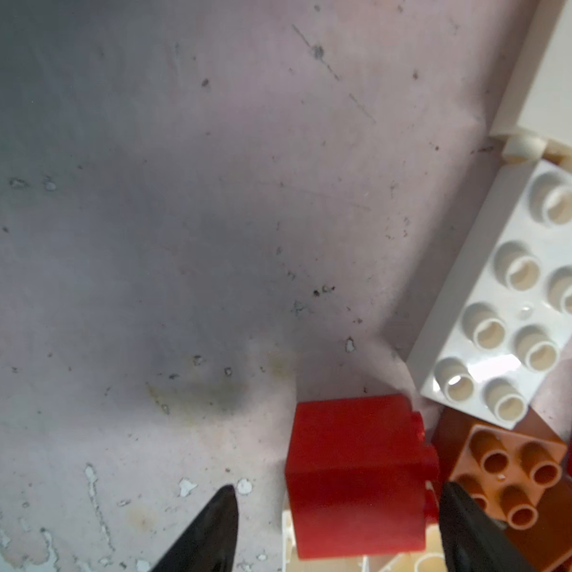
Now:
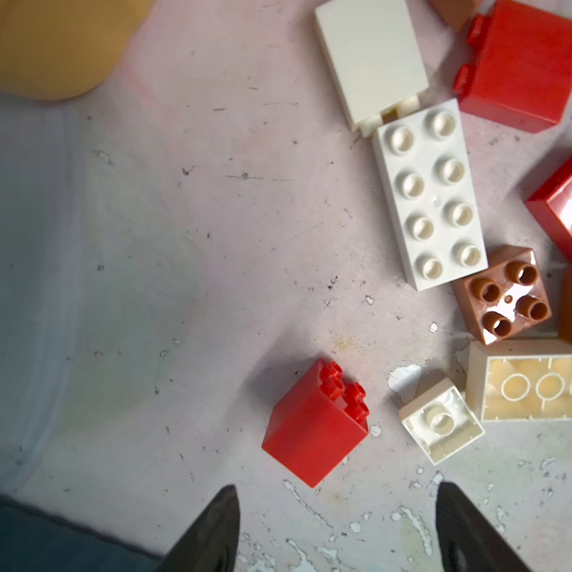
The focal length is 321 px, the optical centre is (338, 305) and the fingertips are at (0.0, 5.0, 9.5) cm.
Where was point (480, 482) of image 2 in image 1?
out of view
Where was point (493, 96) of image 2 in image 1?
out of view
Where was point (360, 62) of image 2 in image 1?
out of view
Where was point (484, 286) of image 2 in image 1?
[494, 450]
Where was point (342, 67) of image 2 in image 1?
[555, 52]
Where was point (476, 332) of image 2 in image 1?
[440, 480]
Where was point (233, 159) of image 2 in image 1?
[320, 12]
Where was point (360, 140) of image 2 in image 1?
[490, 154]
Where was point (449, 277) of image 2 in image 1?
[467, 408]
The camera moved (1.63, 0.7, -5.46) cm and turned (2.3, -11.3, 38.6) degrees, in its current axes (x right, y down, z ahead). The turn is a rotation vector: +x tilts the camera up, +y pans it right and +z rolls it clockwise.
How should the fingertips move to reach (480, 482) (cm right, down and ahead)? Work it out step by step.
In image 1: out of view, so can't triangulate
Estimated depth ≈ 18.9 cm
Right of the camera ≈ 8.4 cm
Down from the camera ≈ 9.7 cm
Offset = (right, down, depth) − fingertips = (8.4, 9.7, 18.9) − (0.0, 5.0, 9.5) = (8.4, 4.7, 9.4) cm
Is that point where the fingertips would close? no
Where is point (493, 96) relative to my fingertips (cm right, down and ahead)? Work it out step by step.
In image 1: out of view, so can't triangulate
Estimated depth ≈ 12.5 cm
Right of the camera ≈ 6.0 cm
Down from the camera ≈ -7.7 cm
Offset = (right, down, depth) − fingertips = (6.0, -7.7, 12.5) − (0.0, 5.0, 9.5) = (6.0, -12.7, 3.0) cm
Is that point where the fingertips would close? no
